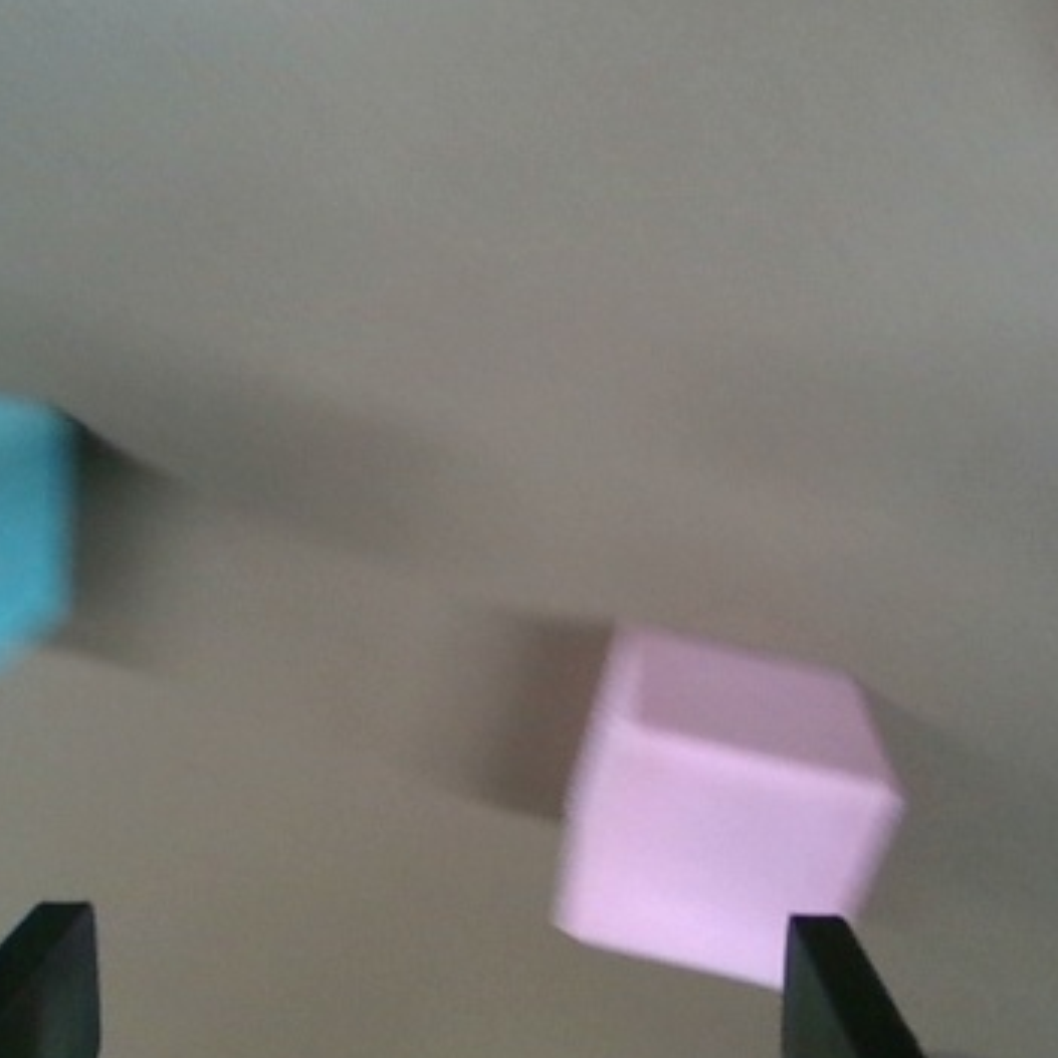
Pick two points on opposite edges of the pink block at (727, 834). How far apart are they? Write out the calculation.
Physical size ≈ 8.0 cm
Edges: (696, 966), (770, 658)
Size in pixels = sqrt((770 - 696)^2 + (966 - 658)^2) = 317 px
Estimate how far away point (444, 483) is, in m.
0.311
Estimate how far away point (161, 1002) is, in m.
0.373
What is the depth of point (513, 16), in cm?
27.4
